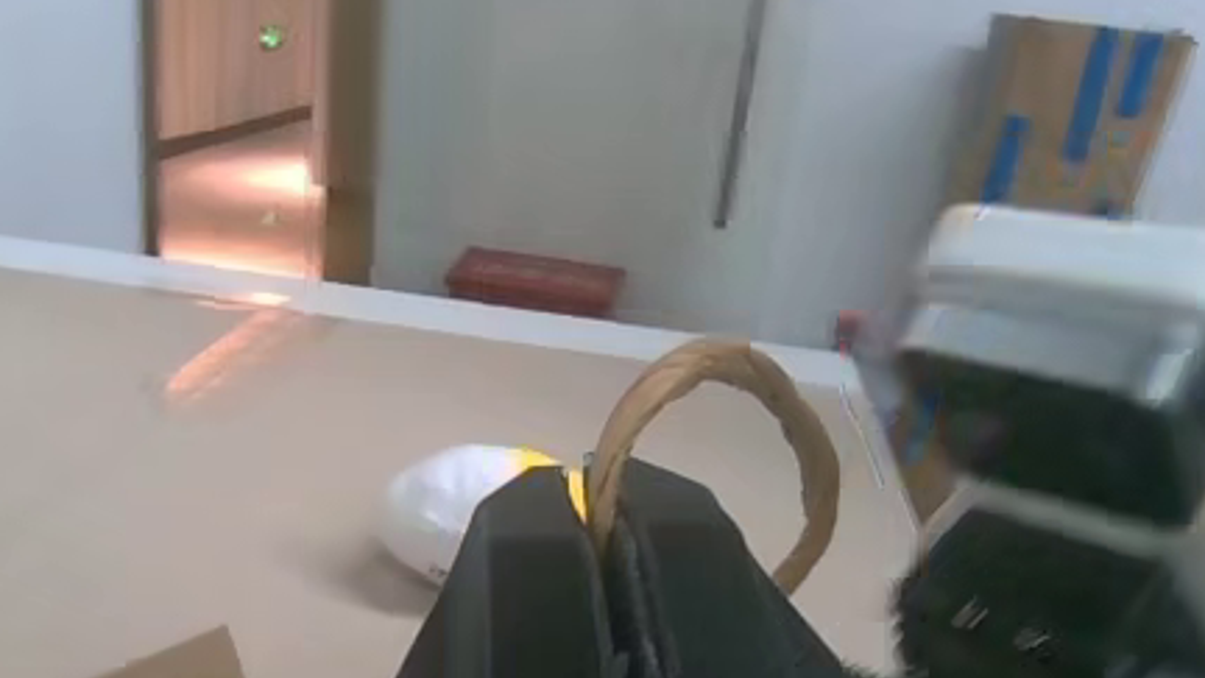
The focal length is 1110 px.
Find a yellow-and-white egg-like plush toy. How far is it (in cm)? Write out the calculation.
Location: (430, 500)
Endpoints: (393, 555), (501, 446)
Apparent size = sqrt((501 - 393)^2 + (555 - 446)^2) = 153 px
True size ≈ 6.1 cm
Distance from the camera = focal length * true size / apparent size = 1110 * 6.1 / 153 = 44.3 cm
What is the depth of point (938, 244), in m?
0.165
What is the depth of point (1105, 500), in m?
0.166
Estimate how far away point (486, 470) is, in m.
0.426
